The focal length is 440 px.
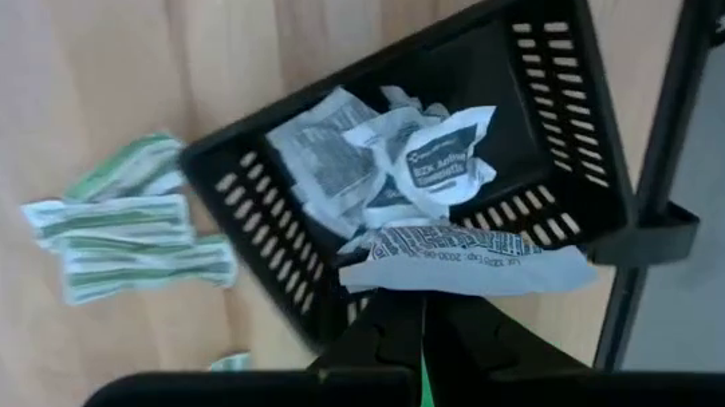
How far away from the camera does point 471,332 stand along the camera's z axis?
0.225 ft

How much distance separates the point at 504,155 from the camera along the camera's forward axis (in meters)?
0.21

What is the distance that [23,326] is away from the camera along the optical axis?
0.837 ft

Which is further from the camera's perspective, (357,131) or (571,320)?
(571,320)

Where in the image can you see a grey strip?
(465, 253)

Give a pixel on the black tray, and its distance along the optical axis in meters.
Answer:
(574,115), 0.173 meters

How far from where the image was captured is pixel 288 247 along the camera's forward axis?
0.653ft

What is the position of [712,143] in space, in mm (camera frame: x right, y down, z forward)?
(179, -30, 214)

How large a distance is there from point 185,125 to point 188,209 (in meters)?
0.04

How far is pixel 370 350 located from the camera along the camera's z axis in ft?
0.21

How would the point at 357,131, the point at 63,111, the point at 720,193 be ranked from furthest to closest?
the point at 720,193 > the point at 63,111 > the point at 357,131

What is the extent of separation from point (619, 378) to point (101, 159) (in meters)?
0.23

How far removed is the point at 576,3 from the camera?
0.14 m

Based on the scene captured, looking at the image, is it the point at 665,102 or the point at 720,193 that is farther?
the point at 720,193

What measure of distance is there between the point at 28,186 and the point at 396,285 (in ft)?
0.72

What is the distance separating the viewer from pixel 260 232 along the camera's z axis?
18.5 cm

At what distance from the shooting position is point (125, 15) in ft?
0.61

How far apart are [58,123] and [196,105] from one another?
0.217 ft

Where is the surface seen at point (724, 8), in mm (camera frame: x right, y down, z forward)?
(162, -87, 186)
